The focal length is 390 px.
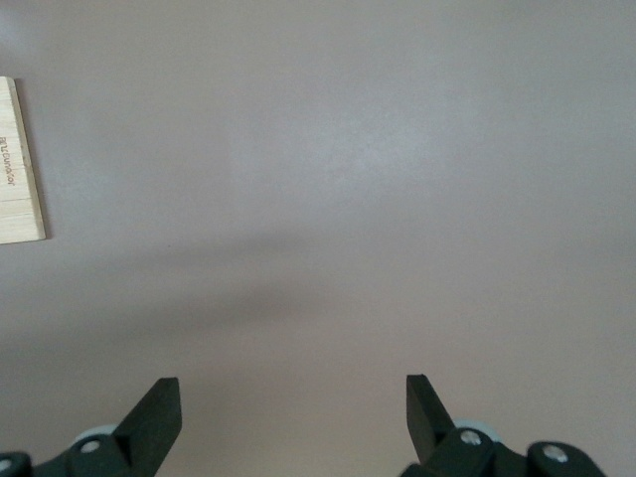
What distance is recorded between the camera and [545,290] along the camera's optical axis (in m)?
0.624

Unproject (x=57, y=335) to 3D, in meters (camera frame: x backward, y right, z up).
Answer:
(-0.611, -0.422, -0.153)

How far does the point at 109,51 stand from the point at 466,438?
656 mm

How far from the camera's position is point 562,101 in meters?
0.581

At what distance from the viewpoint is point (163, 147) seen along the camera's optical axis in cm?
57.6

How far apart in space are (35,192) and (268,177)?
350 mm

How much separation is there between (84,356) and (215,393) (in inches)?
8.58

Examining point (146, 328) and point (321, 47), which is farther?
point (146, 328)

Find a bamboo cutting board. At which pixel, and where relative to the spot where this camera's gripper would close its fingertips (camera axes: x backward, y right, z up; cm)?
(19, 170), offset (-39.3, -42.9, 16.2)

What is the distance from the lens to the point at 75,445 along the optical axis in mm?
106

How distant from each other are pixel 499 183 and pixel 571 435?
462mm

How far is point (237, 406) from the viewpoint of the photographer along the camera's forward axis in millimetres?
638

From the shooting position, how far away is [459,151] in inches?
23.16

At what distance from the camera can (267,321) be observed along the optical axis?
619 mm

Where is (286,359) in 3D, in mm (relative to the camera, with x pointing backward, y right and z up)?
(-629, -55, -195)

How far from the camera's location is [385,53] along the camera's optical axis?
1.852ft

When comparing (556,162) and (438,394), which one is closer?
(556,162)
